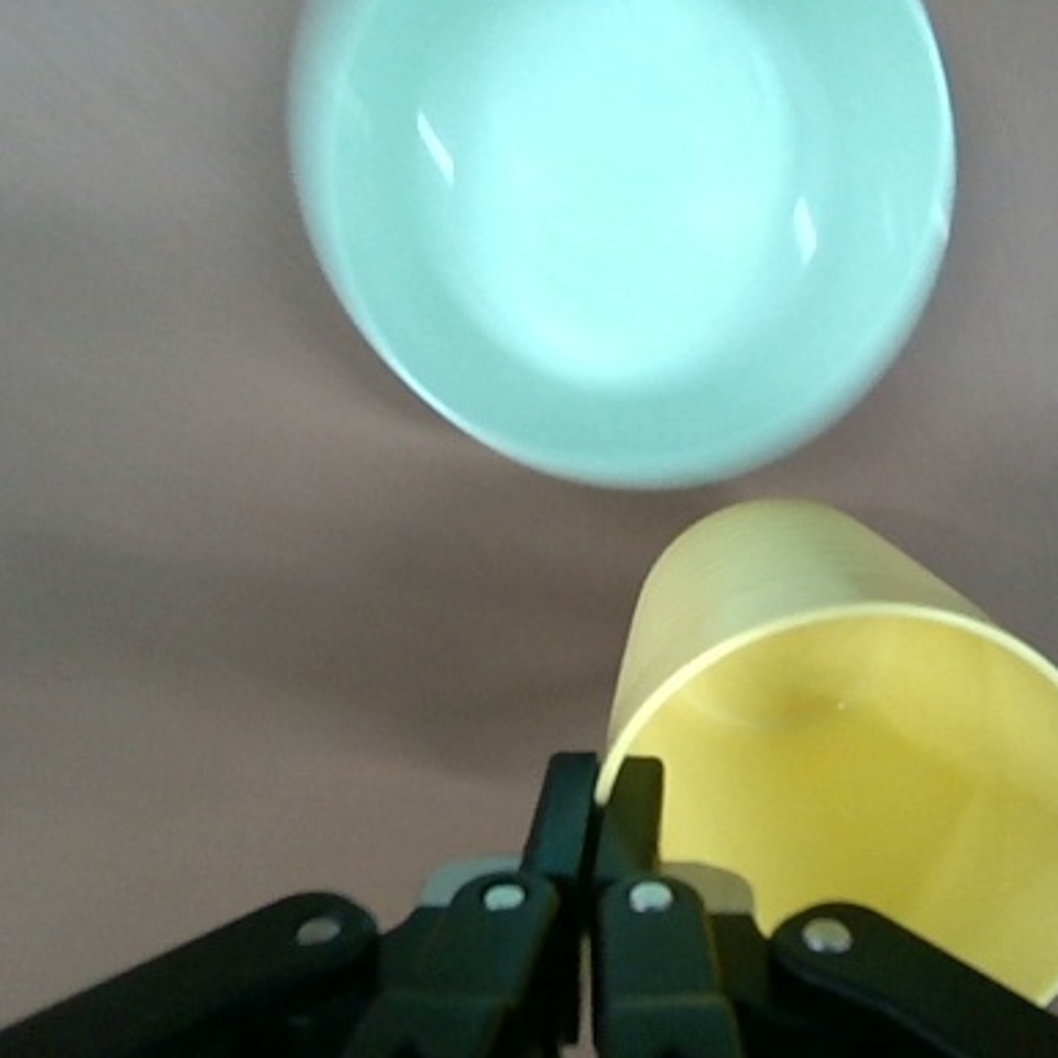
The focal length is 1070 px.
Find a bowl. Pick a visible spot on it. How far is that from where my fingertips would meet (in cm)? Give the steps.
Where the fingertips would meet: pixel (603, 859), depth ≈ 16.4 cm
Bowl: pixel (622, 127), depth ≈ 24.1 cm
Ahead = object depth - fingertip depth = 24.1 - 16.4 = 7.7 cm
Right of the fingertips ≈ -0.1 cm
Down from the fingertips ≈ -13.7 cm
Straight-line distance = √(ahead² + right² + down²) = √(7.7² + (-0.1)² + (-13.7)²) = 15.7 cm
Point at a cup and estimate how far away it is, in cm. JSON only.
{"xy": [867, 748], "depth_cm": 22.6}
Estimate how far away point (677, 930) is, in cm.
11.2
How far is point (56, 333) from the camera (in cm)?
24.0
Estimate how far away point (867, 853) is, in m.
0.201
